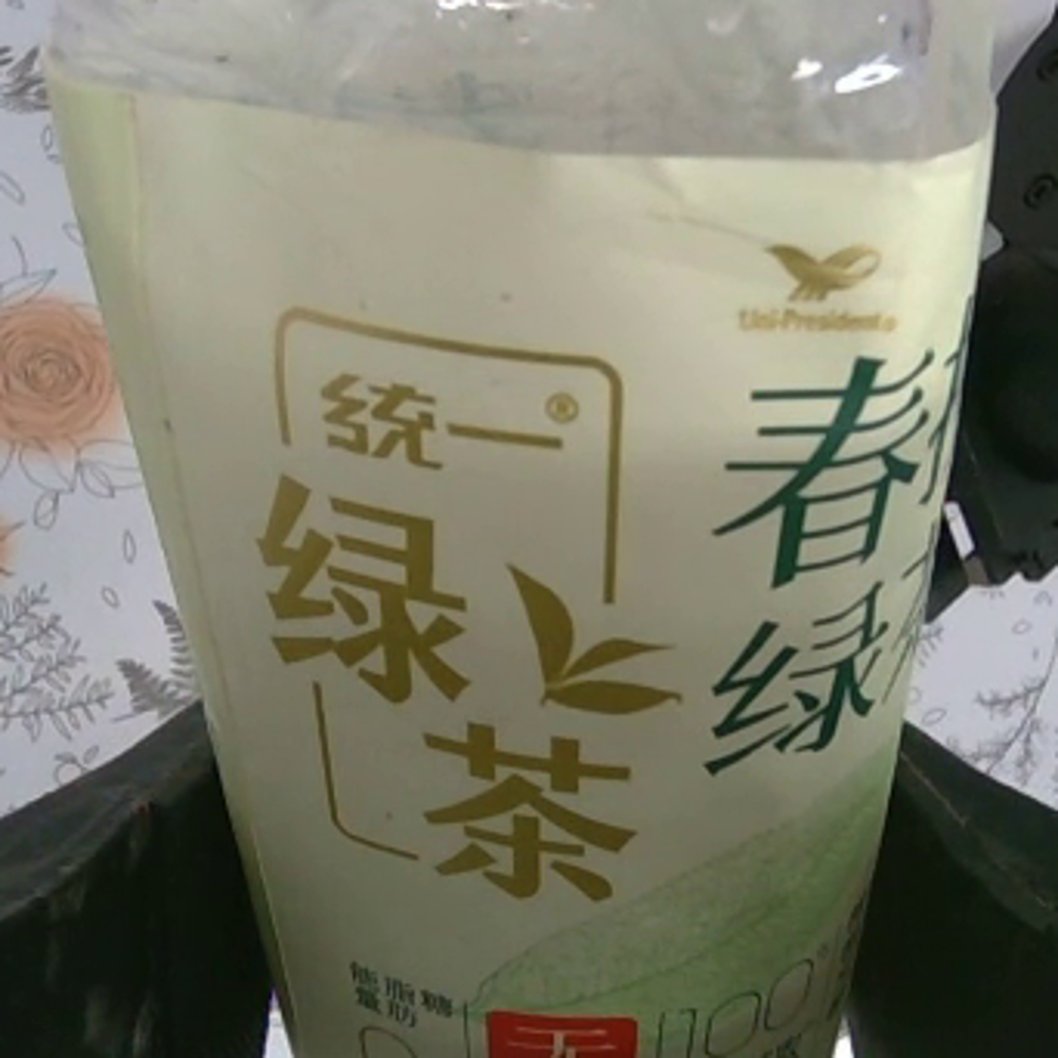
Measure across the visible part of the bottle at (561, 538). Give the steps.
Actual size ≈ 5.3 cm
Opposite edges: (162, 538), (929, 538)
Size in the image = 929 − 162 = 767 px
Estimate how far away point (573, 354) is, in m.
0.067
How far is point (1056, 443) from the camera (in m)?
0.293
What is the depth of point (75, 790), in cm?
10.4
